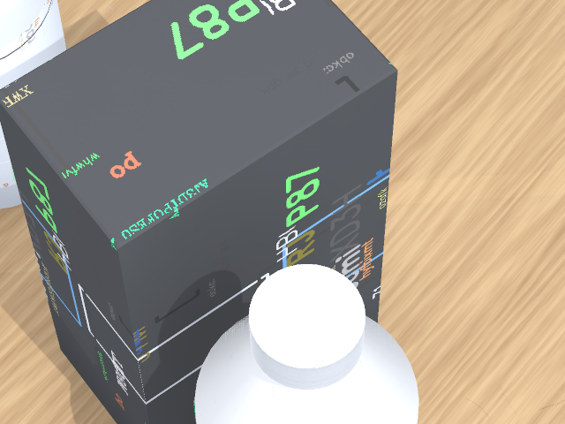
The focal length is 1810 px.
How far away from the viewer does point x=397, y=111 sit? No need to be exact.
The depth is 70 cm.
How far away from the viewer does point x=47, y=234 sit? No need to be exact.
The depth is 56 cm.
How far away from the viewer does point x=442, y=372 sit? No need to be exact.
The depth is 65 cm.
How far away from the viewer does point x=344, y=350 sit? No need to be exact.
The depth is 46 cm.
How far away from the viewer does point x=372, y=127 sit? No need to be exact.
The depth is 53 cm.
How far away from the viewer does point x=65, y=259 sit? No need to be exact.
The depth is 55 cm.
